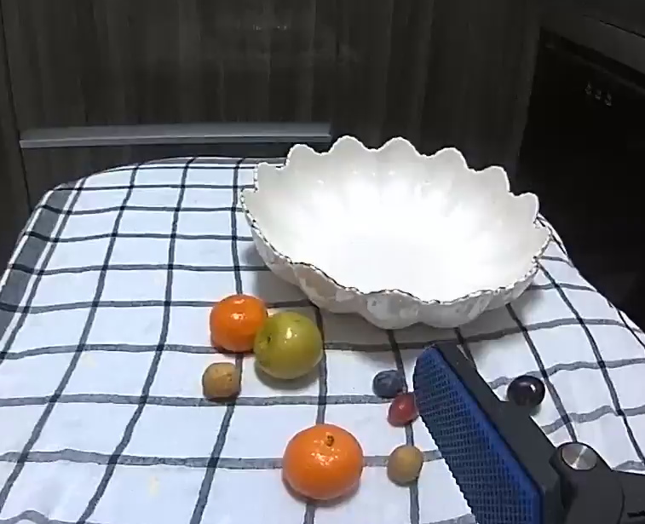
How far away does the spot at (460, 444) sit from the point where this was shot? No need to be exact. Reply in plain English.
The camera is 9 centimetres from the spot at (460, 444).
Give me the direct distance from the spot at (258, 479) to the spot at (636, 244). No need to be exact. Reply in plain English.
Best guess: 69 centimetres.
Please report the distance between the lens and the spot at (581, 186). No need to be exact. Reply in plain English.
84 centimetres or so.
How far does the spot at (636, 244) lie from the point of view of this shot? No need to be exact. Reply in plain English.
The depth is 72 centimetres.
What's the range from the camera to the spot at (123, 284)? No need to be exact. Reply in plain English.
Roughly 44 centimetres from the viewpoint.
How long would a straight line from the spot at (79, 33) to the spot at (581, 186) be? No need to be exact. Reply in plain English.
~91 centimetres
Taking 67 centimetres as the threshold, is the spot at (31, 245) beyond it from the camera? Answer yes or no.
no
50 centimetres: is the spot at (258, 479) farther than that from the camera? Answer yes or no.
no
